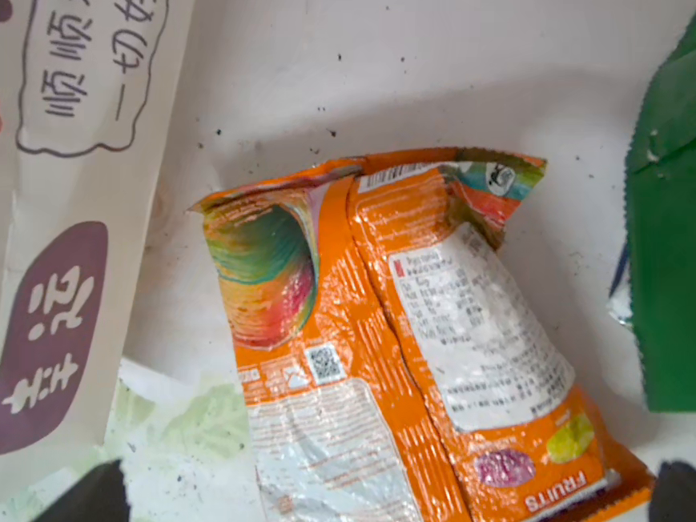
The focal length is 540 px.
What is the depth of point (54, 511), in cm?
7.9
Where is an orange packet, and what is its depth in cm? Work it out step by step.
Pixel: (439, 456)
Edges: (250, 417), (560, 356)
Size in pixels = sqrt((560 - 250)^2 + (417 - 356)^2) = 316 px
Physical size: about 10.7 cm
Distance = focal length * physical size / size in pixels = 540 * 10.7 / 316 = 18.3 cm
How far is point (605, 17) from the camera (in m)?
0.194
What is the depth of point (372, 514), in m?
0.177
